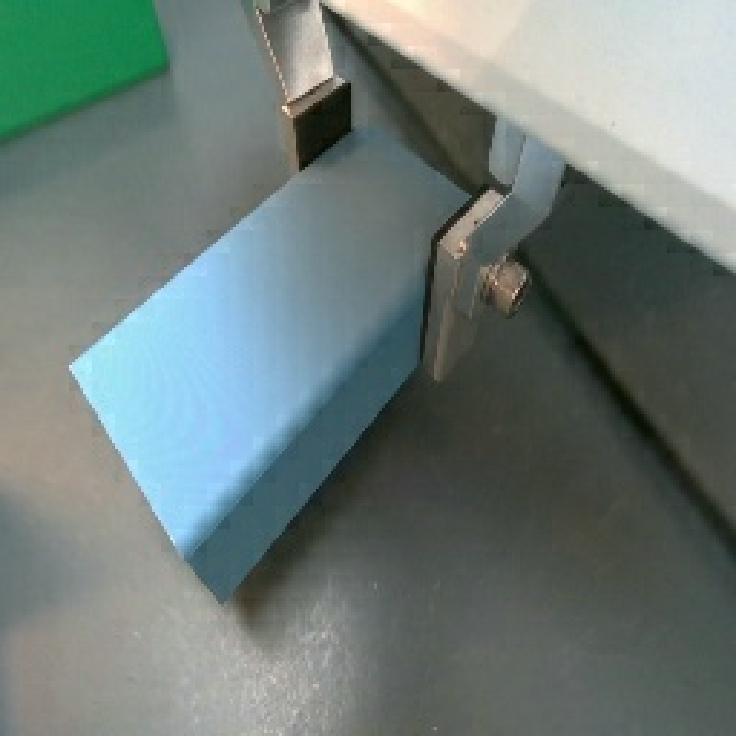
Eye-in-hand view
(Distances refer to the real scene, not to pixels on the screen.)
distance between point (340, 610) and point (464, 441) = 59 millimetres.
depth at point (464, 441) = 156 millimetres.
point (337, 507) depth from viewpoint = 145 millimetres.
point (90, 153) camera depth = 215 millimetres.
